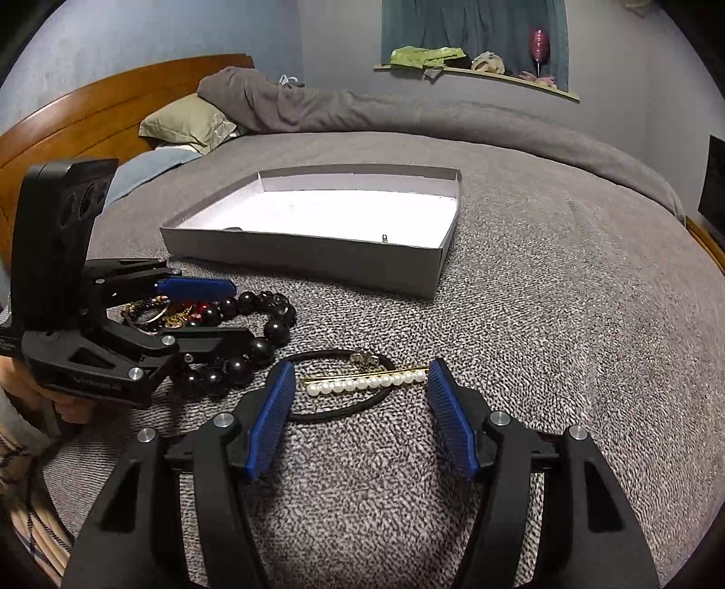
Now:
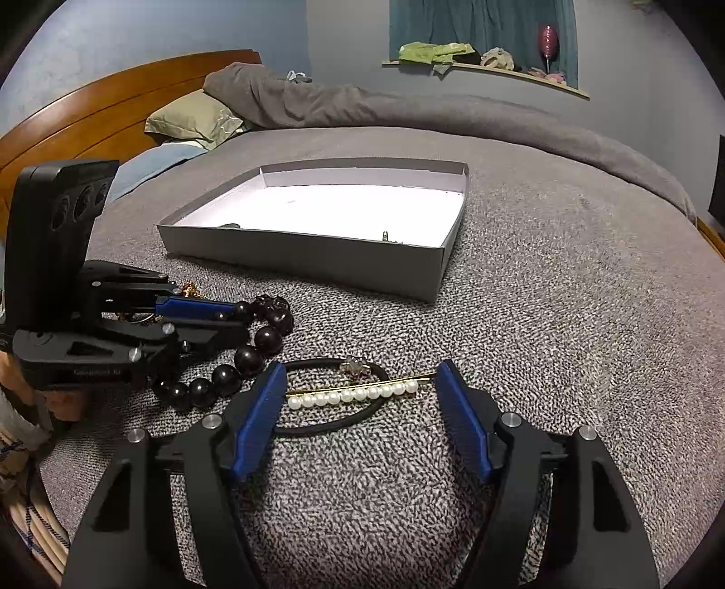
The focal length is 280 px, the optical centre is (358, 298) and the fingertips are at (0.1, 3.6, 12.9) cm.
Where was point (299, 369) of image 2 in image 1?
[312, 359]
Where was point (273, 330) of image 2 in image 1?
[281, 322]
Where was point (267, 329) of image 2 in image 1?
[275, 321]
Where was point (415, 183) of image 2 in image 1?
[410, 188]
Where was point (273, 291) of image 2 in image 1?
[279, 288]
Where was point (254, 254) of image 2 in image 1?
[258, 255]
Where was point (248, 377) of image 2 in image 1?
[261, 367]
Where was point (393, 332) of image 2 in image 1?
[396, 327]
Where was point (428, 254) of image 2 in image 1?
[427, 254]
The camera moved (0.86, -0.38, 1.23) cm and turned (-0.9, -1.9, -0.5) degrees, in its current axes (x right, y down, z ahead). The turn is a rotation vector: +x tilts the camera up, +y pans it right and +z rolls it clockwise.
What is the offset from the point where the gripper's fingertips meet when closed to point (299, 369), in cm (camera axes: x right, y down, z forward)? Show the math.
Same point in image 1: (312, 359)
Lens distortion: small
Without the rotation = (312, 359) rotated by (0.9, 1.9, 0.5) degrees = (321, 354)
Shift in x = 321 - 299 = 22 px
Pixels from centre = 321 - 358 = -37 px
Depth = (focal length * move right - pixels from centre * move ahead) / shift = (280 * 0.86 - (-37) * 1.23) / 22 = (240.8 - (-45.51)) / 22 = 286.31 / 22 = 13.0 cm
Right of the camera ~ -2.9 cm
Down from the camera ~ 3.4 cm
Offset = (right, down, depth) - fingertips = (-2.9, 3.4, 13.0) - (0.1, 3.6, 12.9) = (-3.0, -0.2, 0.1) cm
Between the fingers? maybe
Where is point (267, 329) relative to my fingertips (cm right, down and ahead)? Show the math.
Same point in image 1: (275, 321)
Lens distortion: too large to triangulate
Depth by eye ~ 13.5 cm
Right of the camera ~ -4.6 cm
Down from the camera ~ 1.6 cm
Offset = (right, down, depth) - fingertips = (-4.6, 1.6, 13.5) - (0.1, 3.6, 12.9) = (-4.7, -2.0, 0.6) cm
Between the fingers? no
